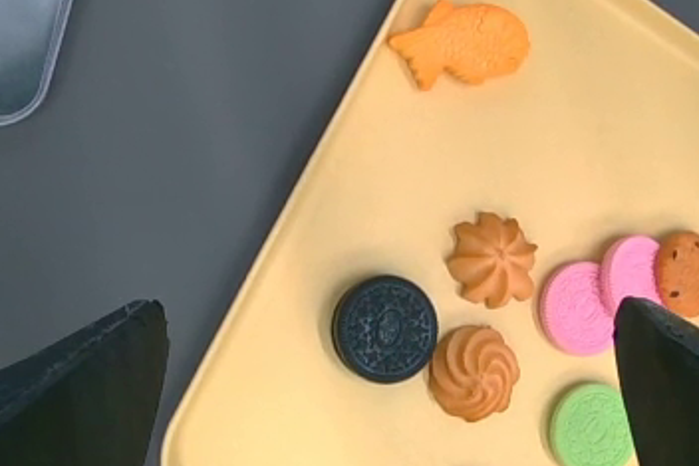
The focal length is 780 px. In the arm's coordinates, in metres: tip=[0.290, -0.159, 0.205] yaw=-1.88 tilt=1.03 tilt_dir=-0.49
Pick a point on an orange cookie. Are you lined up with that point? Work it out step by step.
Orange cookie: pixel (684, 258)
Going straight down, the gripper lands at: (264, 321)
Offset right in the image ≈ 0.197 m
Offset up in the image ≈ 0.029 m
Image right, in the arm's axes = (cos(yaw), sin(yaw)) = (cos(-1.88), sin(-1.88)) = (-0.304, -0.953)
Image up, in the arm's axes = (-sin(yaw), cos(yaw)) = (0.953, -0.304)
Move = offset right × image right + offset up × image up = 0.197 × (-0.304, -0.953) + 0.029 × (0.953, -0.304) = (-0.032, -0.197) m
New position = tip + move = (0.290, -0.159) + (-0.032, -0.197) = (0.258, -0.356) m
Distance to move = √((-0.032)² + (-0.197)²) = 0.200 m
Lined up (within 0.02 m)? 0.200 ≥ 0.02, so no
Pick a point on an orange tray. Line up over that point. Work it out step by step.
Orange tray: pixel (626, 129)
Going straight down, the gripper lands at: (264, 321)
Offset right in the image ≈ 0.175 m
Offset up in the image ≈ 0.094 m
Image right, in the arm's axes = (cos(yaw), sin(yaw)) = (cos(-1.88), sin(-1.88)) = (-0.304, -0.953)
Image up, in the arm's axes = (-sin(yaw), cos(yaw)) = (0.953, -0.304)
Move = offset right × image right + offset up × image up = 0.175 × (-0.304, -0.953) + 0.094 × (0.953, -0.304) = (0.036, -0.195) m
New position = tip + move = (0.290, -0.159) + (0.036, -0.195) = (0.326, -0.354) m
Distance to move = √(0.036² + (-0.195)²) = 0.198 m
Lined up already (within 0.02 m)? 0.198 ≥ 0.02, so no
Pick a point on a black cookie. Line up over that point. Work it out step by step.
Black cookie: pixel (384, 318)
Going straight down, the gripper lands at: (264, 321)
Offset right in the image ≈ 0.049 m
Offset up in the image ≈ 0.001 m
Image right, in the arm's axes = (cos(yaw), sin(yaw)) = (cos(-1.88), sin(-1.88)) = (-0.304, -0.953)
Image up, in the arm's axes = (-sin(yaw), cos(yaw)) = (0.953, -0.304)
Move = offset right × image right + offset up × image up = 0.049 × (-0.304, -0.953) + 0.001 × (0.953, -0.304) = (-0.014, -0.047) m
New position = tip + move = (0.290, -0.159) + (-0.014, -0.047) = (0.276, -0.206) m
Distance to move = √((-0.014)² + (-0.047)²) = 0.049 m
Lined up already (within 0.02 m)? 0.049 ≥ 0.02, so no
